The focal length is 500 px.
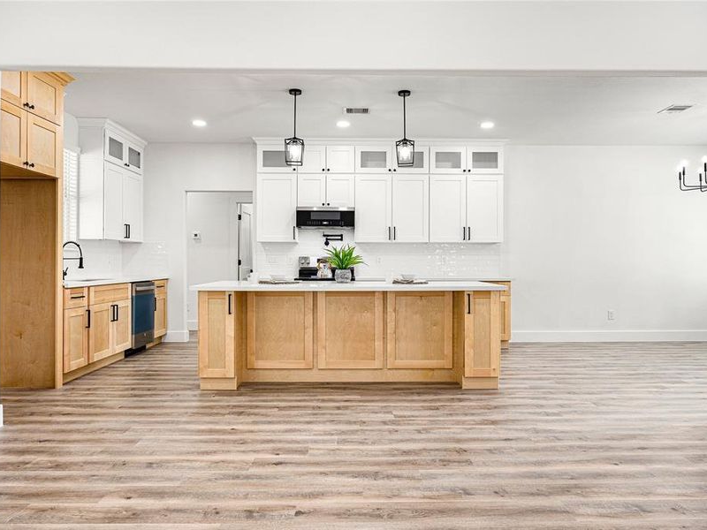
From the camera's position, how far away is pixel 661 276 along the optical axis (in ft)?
22.5

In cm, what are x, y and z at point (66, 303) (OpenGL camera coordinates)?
(-245, -33, -427)

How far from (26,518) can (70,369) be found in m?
2.54

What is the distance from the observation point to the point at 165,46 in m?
3.13

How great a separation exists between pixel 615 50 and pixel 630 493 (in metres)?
2.58

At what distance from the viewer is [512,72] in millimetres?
3181

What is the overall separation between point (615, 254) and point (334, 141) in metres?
4.17

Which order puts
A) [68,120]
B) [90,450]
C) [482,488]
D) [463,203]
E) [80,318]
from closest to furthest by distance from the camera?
[482,488] → [90,450] → [80,318] → [68,120] → [463,203]

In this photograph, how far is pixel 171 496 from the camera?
7.24ft

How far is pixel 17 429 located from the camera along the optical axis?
309 cm

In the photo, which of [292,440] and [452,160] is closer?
[292,440]

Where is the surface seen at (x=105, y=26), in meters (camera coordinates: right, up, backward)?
(-1.55, 1.49, -3.12)

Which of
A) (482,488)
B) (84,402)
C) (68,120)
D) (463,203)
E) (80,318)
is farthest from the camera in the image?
(463,203)

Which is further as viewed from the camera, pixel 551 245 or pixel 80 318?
pixel 551 245

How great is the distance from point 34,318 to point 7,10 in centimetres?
232

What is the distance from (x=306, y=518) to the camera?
2012 mm

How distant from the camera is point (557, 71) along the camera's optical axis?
125 inches

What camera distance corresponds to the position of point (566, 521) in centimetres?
198

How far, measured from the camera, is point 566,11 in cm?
313

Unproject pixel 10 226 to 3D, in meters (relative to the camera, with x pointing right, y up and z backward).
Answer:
(-2.80, 0.31, -4.08)

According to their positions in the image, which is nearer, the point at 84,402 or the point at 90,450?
the point at 90,450

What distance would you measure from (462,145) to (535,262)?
6.27ft

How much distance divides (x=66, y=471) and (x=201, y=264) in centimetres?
575
